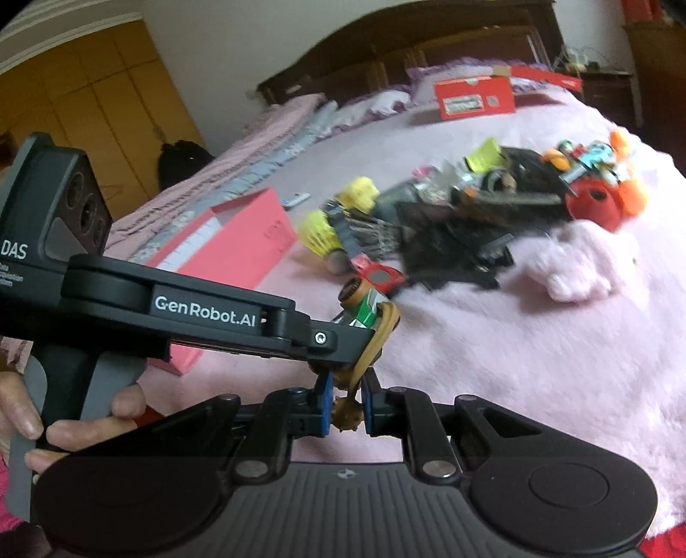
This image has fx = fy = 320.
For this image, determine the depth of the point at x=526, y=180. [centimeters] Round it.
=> 30 cm
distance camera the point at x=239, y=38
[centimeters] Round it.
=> 177 cm
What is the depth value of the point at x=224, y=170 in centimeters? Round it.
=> 119 cm
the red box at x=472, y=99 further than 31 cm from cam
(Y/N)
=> Y
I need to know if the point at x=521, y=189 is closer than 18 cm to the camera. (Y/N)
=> N
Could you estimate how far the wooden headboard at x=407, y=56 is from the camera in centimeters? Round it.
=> 147 cm
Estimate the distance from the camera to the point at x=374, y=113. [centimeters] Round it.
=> 141 cm
